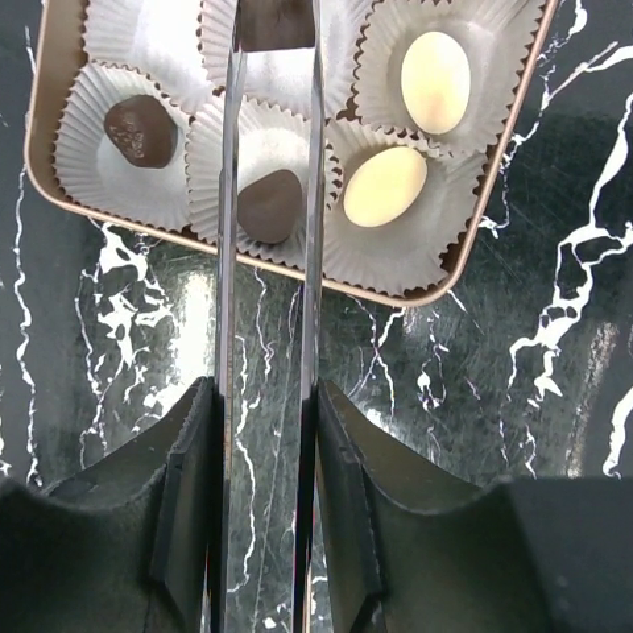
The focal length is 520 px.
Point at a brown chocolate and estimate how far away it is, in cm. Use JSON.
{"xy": [140, 128], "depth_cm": 23.5}
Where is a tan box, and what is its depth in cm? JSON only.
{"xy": [61, 56], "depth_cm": 21.8}
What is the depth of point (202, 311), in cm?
27.4
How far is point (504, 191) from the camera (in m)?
0.235
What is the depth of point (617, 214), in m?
0.226
